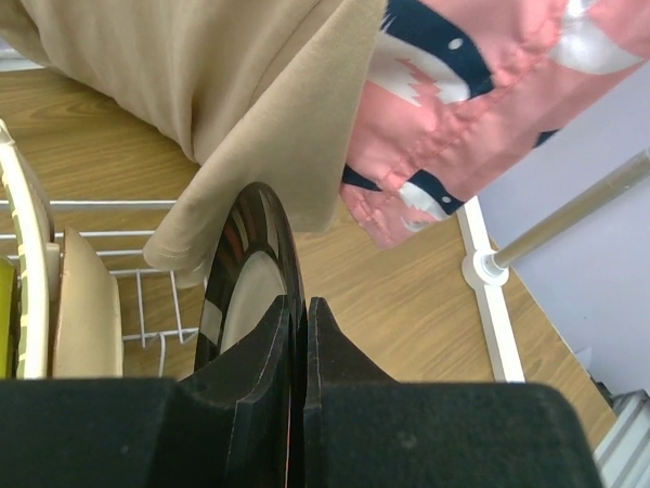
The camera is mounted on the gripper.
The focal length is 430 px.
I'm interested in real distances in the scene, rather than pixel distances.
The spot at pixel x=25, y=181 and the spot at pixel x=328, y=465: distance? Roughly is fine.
0.21 m
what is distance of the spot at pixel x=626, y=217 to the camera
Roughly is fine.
0.54 m
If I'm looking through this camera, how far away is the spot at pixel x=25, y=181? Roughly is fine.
0.18 m
